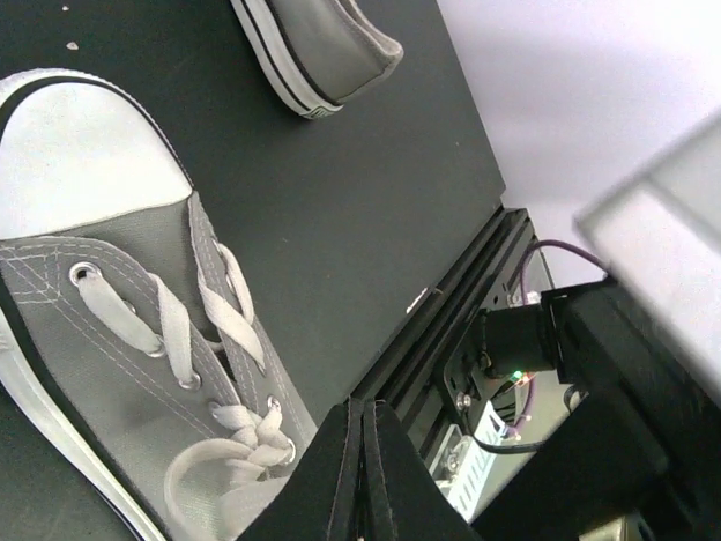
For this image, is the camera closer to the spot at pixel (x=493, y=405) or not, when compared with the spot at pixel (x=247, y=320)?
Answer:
no
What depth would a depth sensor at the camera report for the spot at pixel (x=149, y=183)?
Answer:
It's 160 mm away.
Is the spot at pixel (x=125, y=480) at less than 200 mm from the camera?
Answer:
yes
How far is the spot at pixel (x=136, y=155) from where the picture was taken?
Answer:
Estimated at 159 mm.
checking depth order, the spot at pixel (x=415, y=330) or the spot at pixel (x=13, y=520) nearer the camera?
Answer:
The spot at pixel (x=13, y=520), by the look of it.
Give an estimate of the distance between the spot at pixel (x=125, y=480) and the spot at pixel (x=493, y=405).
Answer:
My estimate is 360 mm.
